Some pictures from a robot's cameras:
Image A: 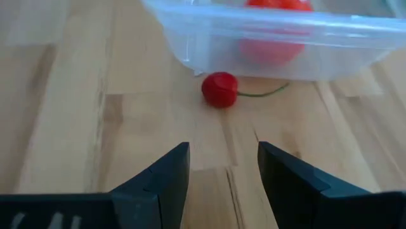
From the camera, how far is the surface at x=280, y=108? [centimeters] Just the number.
16.1
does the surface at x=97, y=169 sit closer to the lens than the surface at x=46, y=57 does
yes
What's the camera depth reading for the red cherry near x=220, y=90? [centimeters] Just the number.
14.4
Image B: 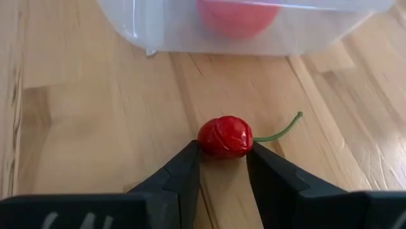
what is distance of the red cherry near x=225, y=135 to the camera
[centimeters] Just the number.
9.2
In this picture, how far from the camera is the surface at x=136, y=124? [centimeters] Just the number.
11.0
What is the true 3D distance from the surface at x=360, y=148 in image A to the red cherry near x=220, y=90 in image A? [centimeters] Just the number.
11.1
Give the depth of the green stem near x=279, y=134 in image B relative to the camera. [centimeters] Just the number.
12.1
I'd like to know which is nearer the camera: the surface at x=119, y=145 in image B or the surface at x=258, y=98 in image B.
surface at x=119, y=145 in image B
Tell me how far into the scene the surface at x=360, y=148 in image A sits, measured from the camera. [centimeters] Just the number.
14.9
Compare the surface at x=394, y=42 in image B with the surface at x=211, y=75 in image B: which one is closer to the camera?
surface at x=211, y=75 in image B
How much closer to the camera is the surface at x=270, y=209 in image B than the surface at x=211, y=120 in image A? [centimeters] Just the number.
7.5
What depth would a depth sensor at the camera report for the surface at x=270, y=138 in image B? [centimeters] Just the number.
11.9
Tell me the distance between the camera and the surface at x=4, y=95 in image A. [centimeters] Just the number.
15.2
